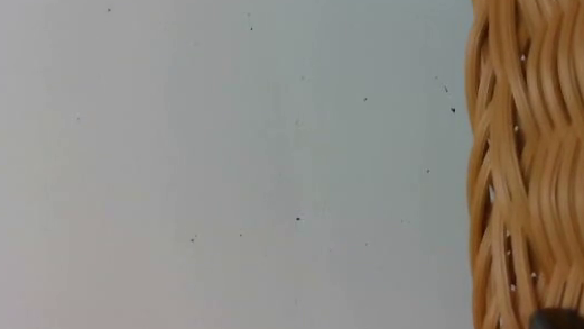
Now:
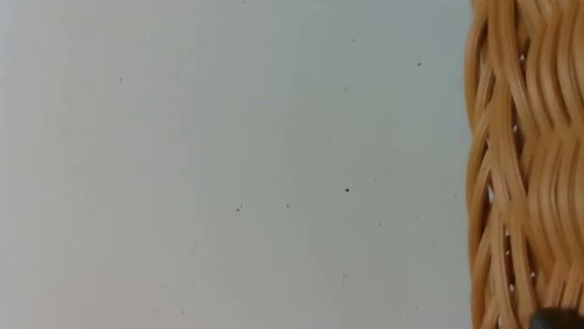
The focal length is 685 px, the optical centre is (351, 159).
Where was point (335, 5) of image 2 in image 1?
[286, 44]
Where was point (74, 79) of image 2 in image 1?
[33, 119]
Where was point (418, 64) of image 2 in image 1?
[366, 99]
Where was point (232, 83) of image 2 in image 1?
[187, 120]
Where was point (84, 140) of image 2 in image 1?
[43, 178]
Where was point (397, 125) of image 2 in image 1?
[347, 156]
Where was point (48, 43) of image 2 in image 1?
[8, 86]
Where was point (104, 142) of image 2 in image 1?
[63, 179]
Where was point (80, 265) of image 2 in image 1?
[39, 298]
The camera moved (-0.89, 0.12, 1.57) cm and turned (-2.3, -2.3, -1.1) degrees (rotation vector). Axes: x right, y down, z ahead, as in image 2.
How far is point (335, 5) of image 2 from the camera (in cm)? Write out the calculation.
Same point in image 1: (286, 44)
Lens distortion: small
With the camera's turn undone = (286, 44) rotated by (2.3, 2.3, 1.1) degrees = (316, 15)
Disparity in x = 316 - 335 = -19 px
Pixels from centre = 316 - 351 = -35 px
Depth = (focal length * move right - pixels from centre * move ahead) / disparity = (685 * (-0.89) - (-35) * 1.57) / (-19) = (-609.65 - (-54.95)) / (-19) = -554.7 / (-19) = 29.2 cm
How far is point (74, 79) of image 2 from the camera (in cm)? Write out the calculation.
Same point in image 1: (33, 119)
Lens distortion: small
With the camera's turn undone = (33, 119) rotated by (2.3, 2.3, 1.1) degrees = (66, 87)
Disparity in x = 66 - 74 = -8 px, too small to triangulate
Depth by eye ~ 24.6 cm
